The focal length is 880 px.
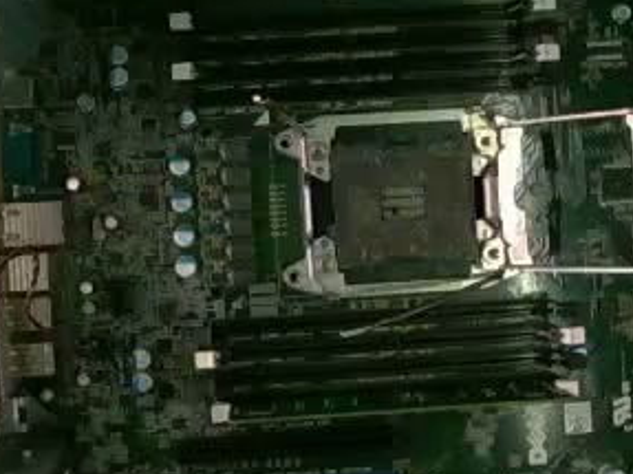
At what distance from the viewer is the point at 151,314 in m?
0.358

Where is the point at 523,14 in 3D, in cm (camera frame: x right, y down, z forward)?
(8.4, -9.2, 36.5)

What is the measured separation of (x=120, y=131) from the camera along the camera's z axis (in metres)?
0.353

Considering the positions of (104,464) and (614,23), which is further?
(614,23)

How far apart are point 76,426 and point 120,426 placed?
0.059 feet

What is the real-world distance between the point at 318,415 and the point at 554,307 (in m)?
0.107

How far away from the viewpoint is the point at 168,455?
0.361 metres

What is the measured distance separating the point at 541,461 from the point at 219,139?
0.622 feet

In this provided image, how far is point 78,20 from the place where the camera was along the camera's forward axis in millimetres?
347

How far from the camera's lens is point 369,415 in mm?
371

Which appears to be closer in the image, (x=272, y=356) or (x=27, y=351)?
(x=27, y=351)

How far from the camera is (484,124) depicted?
1.220ft

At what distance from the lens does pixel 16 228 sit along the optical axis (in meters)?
0.320

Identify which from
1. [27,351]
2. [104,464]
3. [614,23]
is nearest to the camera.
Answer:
[27,351]

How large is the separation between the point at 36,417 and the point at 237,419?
0.081 meters

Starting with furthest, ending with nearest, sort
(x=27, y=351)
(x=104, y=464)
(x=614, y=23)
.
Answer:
(x=614, y=23) → (x=104, y=464) → (x=27, y=351)

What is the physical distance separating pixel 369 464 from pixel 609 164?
0.161 metres

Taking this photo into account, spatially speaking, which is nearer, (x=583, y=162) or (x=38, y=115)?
(x=38, y=115)

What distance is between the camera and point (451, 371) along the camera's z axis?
0.373 m

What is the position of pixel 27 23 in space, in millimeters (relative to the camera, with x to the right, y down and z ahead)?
(-94, -70, 274)

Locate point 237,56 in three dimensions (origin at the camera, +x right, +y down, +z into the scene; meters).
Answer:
(-0.033, -0.074, 0.356)

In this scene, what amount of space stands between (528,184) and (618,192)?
0.040 metres

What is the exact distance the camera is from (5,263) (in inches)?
12.58
